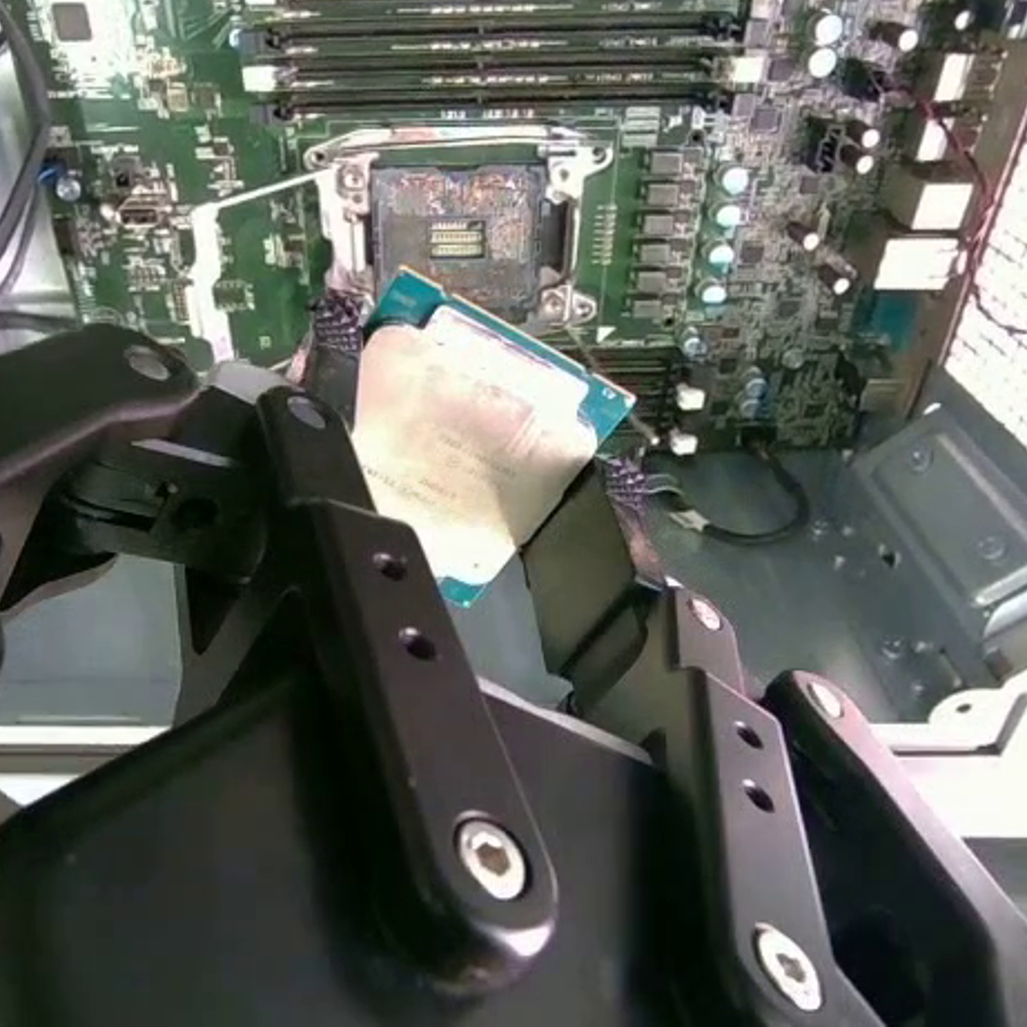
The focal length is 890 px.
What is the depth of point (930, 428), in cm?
29.2
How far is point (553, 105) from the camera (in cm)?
28.4
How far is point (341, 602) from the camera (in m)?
0.08
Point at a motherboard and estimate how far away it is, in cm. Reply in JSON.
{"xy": [669, 163], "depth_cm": 29.0}
